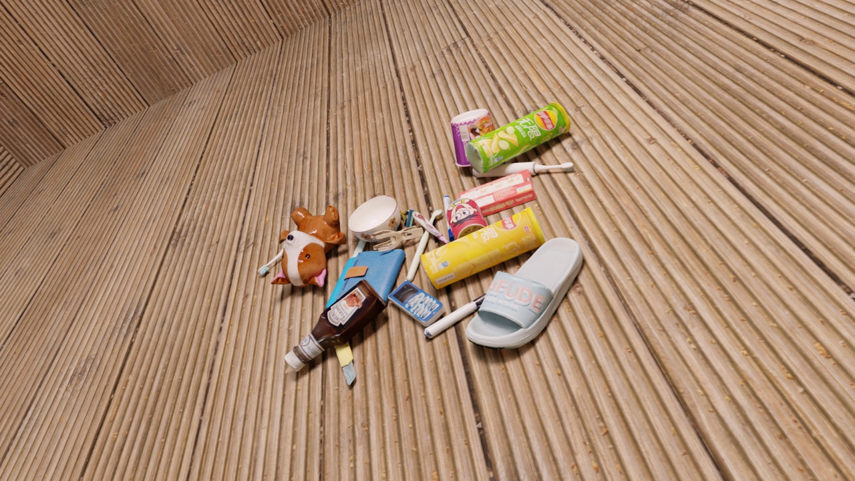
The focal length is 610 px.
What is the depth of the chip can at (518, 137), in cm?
125.9
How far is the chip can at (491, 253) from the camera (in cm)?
106.8
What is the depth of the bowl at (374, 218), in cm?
127.9
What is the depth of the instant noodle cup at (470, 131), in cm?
132.1
